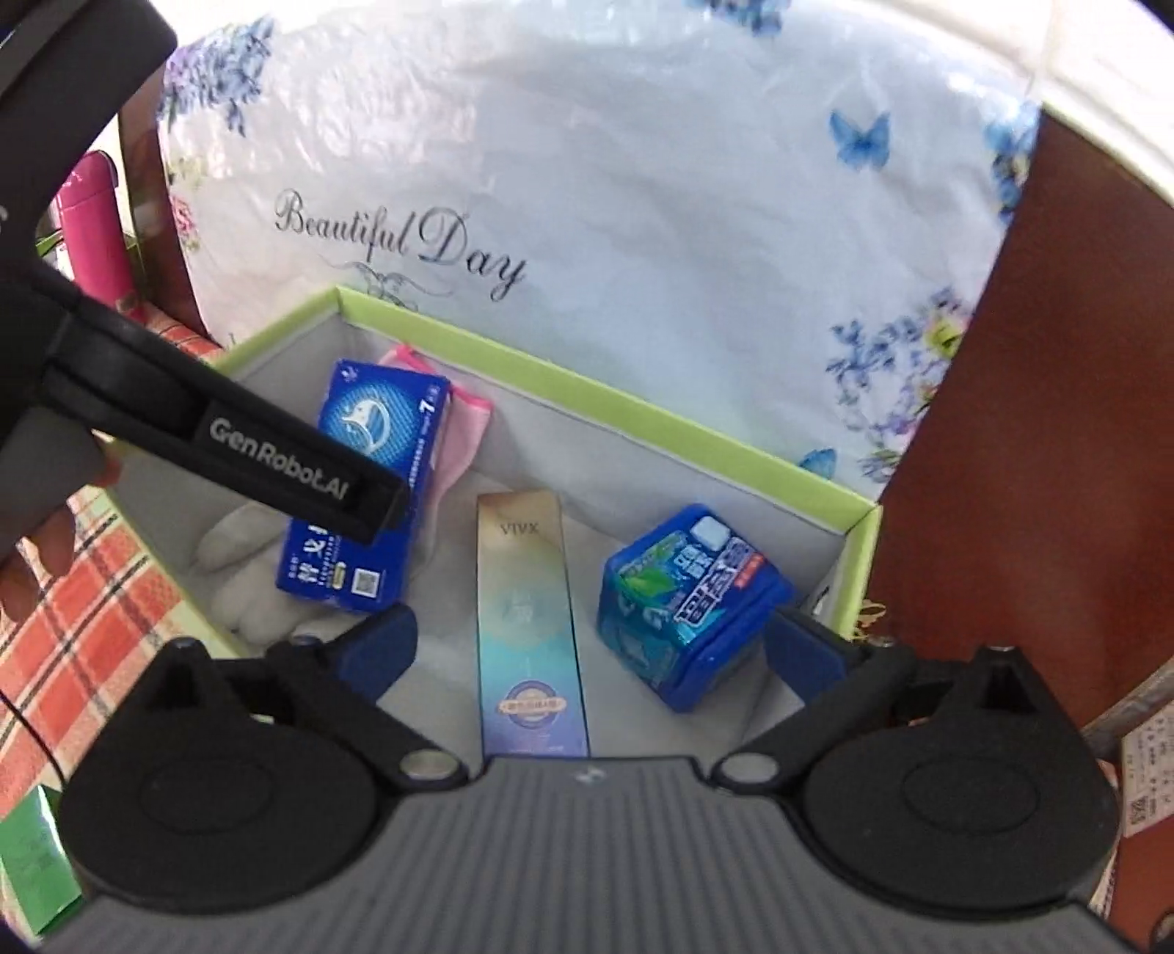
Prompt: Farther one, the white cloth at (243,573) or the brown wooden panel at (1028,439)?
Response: The white cloth is farther.

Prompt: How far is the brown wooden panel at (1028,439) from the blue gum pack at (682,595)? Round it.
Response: Around 14 cm.

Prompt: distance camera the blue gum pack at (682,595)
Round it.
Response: Roughly 18 cm.

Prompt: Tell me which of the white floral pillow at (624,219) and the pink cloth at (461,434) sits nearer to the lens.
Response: The white floral pillow sits closer.

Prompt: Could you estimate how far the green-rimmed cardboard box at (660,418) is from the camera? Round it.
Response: Close to 20 cm.

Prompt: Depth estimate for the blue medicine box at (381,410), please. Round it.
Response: The blue medicine box at (381,410) sits about 22 cm away.

